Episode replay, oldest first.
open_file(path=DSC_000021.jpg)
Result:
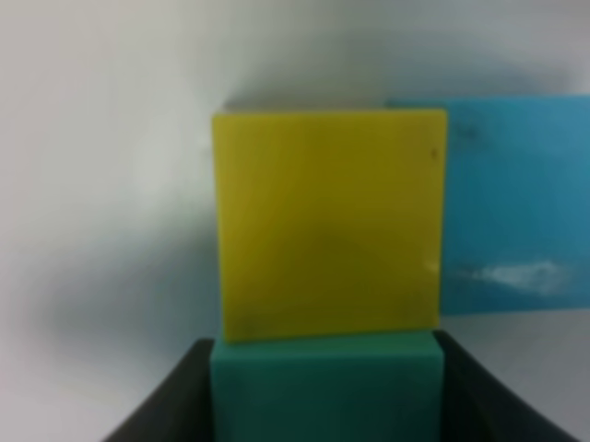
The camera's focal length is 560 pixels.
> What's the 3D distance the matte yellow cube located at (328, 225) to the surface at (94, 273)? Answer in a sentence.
I get 2.6 inches.
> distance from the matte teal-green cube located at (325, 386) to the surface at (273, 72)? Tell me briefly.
Just about 2.9 inches.
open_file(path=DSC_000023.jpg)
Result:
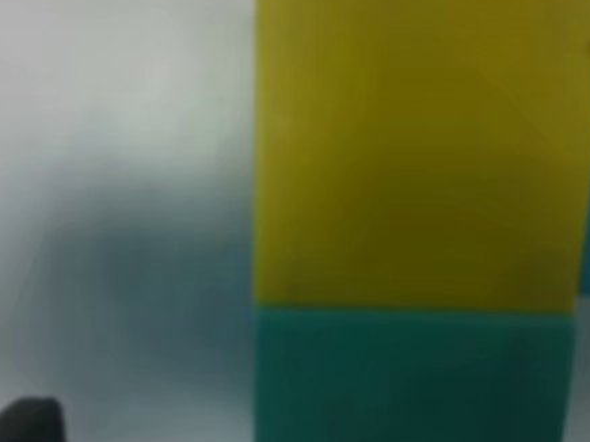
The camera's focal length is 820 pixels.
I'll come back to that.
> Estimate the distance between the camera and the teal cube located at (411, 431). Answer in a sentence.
That's 4.4 inches.
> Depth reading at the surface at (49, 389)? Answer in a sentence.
It's 5.7 inches away.
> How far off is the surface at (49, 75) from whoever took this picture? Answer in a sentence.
I'd say 5.2 inches.
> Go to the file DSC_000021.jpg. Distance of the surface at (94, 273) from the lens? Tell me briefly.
About 5.6 inches.
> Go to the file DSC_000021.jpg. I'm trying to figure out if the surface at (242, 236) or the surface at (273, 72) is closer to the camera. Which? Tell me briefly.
Going with the surface at (242, 236).
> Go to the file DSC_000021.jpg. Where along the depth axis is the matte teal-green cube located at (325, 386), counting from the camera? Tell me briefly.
Somewhere near 4.4 inches.
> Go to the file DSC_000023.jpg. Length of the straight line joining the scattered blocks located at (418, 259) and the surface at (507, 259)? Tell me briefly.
~0.4 inches
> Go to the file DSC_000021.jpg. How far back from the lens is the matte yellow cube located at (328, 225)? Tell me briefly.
4.3 inches or so.
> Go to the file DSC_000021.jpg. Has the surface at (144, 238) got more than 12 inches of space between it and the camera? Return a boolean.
false
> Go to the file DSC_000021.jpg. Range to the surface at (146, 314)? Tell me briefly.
About 5.7 inches from the camera.
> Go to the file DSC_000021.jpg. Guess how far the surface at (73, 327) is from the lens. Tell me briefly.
Depth: 5.7 inches.
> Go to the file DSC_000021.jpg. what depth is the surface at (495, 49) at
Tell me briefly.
Approximately 5.4 inches.
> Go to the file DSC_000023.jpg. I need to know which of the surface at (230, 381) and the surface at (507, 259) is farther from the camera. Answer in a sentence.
My answer is the surface at (230, 381).
